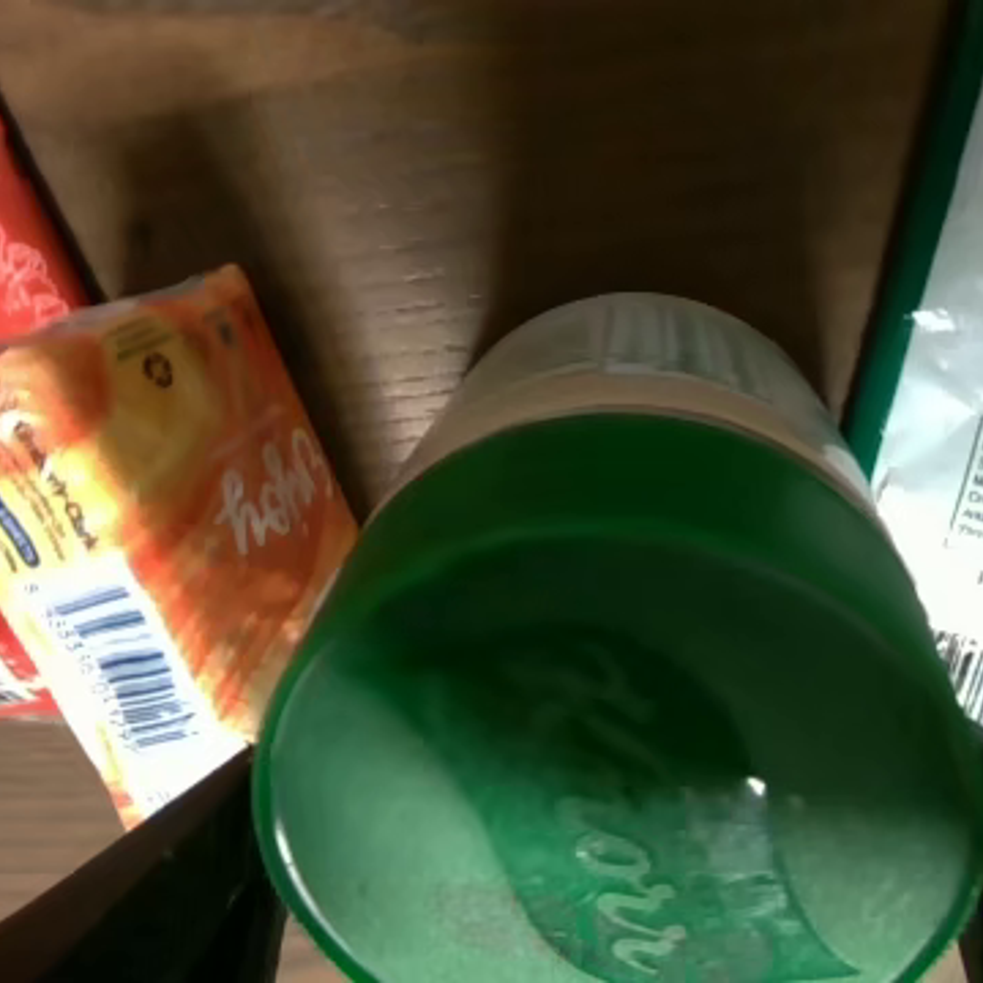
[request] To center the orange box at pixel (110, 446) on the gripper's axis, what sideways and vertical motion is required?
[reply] Left by 5.8 cm, up by 3.1 cm.
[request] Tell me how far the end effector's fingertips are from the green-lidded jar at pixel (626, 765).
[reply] 2.4 cm.
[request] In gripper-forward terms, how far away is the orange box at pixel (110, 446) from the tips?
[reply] 2.7 cm.
